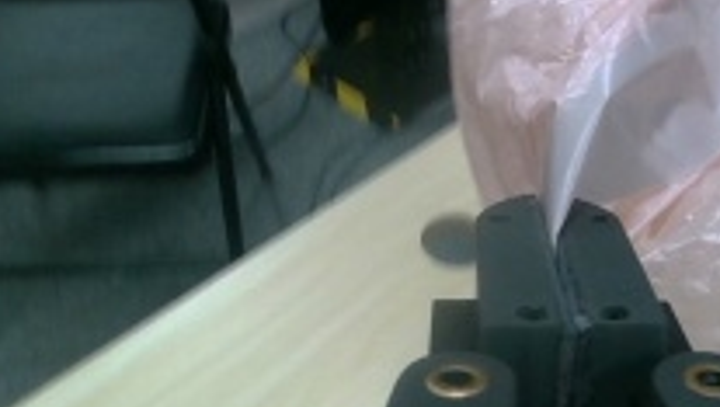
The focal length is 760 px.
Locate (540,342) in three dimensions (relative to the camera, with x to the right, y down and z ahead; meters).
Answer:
(0.019, 0.015, 0.077)

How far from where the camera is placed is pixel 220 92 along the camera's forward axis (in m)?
1.030

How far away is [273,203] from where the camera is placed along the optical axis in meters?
1.472

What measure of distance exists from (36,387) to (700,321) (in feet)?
3.966

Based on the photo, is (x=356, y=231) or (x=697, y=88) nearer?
(x=697, y=88)

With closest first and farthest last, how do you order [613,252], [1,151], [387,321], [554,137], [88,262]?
[613,252] → [554,137] → [387,321] → [1,151] → [88,262]

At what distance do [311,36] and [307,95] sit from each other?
23.3cm

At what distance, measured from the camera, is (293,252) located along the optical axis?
509 millimetres

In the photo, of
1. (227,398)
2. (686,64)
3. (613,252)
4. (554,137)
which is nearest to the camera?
(613,252)

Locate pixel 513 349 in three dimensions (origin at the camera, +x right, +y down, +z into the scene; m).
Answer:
(0.016, 0.015, 0.078)

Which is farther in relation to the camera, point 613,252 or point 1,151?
point 1,151

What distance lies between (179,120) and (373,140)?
67.2cm

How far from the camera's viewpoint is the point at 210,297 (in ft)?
1.590

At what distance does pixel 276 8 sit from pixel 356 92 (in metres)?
0.472

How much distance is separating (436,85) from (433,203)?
115.2 centimetres

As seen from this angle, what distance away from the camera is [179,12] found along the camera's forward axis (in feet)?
3.764

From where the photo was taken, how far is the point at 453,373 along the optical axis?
71mm

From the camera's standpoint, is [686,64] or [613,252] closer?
[613,252]

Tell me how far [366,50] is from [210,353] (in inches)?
52.07

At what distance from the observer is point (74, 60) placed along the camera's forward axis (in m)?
1.063

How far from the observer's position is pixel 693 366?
0.069 metres

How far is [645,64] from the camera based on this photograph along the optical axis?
12.8 cm

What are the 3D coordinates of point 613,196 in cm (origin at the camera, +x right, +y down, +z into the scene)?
(4.8, -0.1, 13.7)
